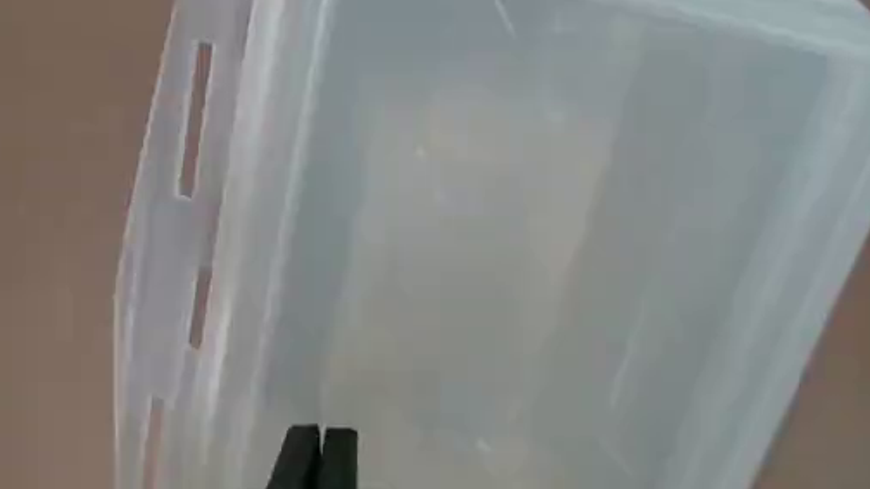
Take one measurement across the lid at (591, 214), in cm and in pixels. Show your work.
Physical size ≈ 27.6 cm
Opposite edges: (147, 138), (855, 260)
Apparent size = √((855 - 147)² + (260 - 138)²) = 718 px
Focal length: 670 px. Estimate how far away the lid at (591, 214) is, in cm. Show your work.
Distance = focal length × physical size / apparent size = 670 × 27.6 / 718 = 25.8 cm
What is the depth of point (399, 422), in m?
0.300
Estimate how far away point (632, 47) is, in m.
0.251
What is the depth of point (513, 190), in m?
0.272
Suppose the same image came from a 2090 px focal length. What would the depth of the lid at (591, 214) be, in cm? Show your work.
Distance = focal length × physical size / apparent size = 2090 × 27.6 / 718 = 80.3 cm
